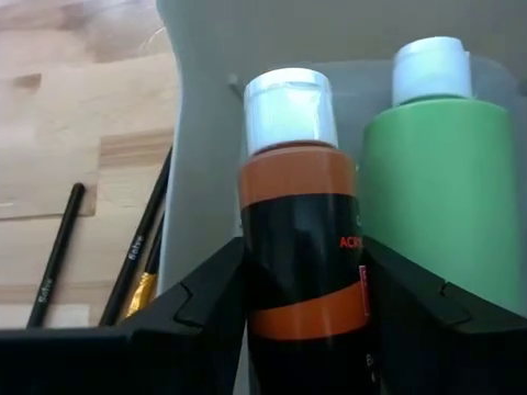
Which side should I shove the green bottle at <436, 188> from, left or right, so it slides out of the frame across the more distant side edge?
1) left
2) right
2) right
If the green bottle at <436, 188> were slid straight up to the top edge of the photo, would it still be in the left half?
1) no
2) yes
1) no
